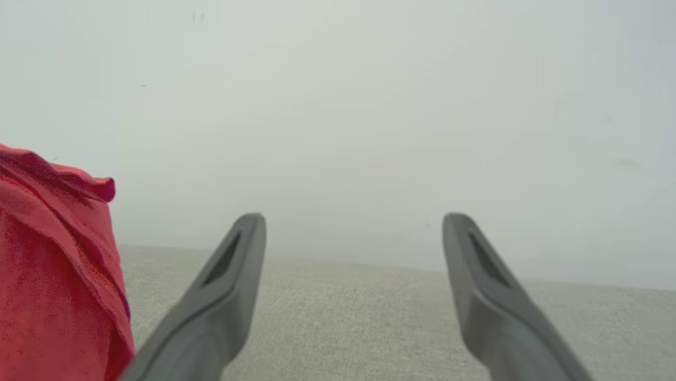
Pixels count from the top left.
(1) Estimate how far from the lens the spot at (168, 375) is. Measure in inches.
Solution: It's about 2.7 inches away.
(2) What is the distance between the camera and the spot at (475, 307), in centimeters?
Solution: 8.1 centimeters, roughly.
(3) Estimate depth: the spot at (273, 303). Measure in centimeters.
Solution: About 38.4 centimeters.
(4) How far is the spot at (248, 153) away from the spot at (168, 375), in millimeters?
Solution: Looks like 603 millimeters.
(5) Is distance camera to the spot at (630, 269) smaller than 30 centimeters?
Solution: No
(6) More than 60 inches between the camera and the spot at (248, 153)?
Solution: No
